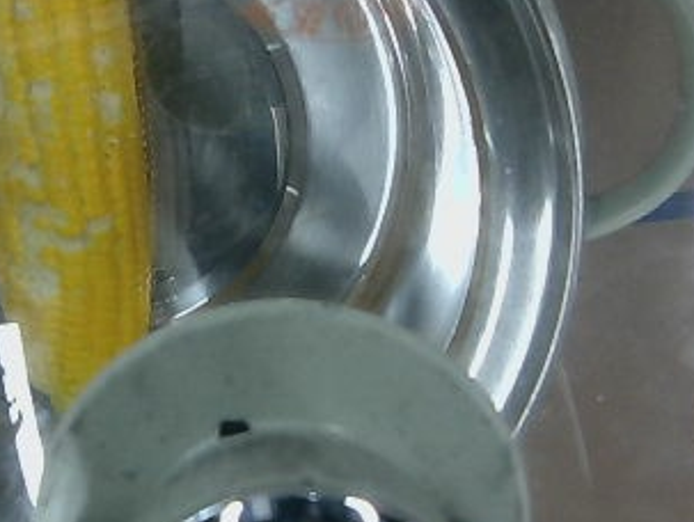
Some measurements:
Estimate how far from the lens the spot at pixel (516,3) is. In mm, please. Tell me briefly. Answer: The spot at pixel (516,3) lies at roughly 252 mm from the camera.
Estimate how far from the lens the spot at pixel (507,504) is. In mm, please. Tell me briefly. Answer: The spot at pixel (507,504) lies at roughly 158 mm from the camera.
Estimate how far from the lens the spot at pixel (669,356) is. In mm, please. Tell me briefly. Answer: The spot at pixel (669,356) lies at roughly 417 mm from the camera.
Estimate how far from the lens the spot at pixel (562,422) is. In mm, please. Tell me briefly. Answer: The spot at pixel (562,422) lies at roughly 422 mm from the camera.
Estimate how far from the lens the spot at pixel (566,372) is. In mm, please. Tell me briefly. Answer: The spot at pixel (566,372) lies at roughly 415 mm from the camera.
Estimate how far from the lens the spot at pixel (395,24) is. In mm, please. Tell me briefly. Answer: The spot at pixel (395,24) lies at roughly 275 mm from the camera.
